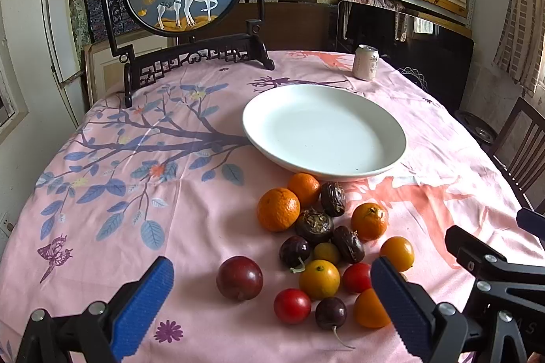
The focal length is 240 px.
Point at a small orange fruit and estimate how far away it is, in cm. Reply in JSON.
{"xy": [278, 205], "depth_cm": 23.7}
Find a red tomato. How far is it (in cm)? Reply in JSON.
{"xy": [291, 305], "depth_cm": 17.5}
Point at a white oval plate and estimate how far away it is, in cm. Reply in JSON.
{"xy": [327, 132], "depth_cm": 37.2}
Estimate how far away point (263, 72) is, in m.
0.567
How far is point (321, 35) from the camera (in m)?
1.100
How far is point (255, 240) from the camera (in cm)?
24.7
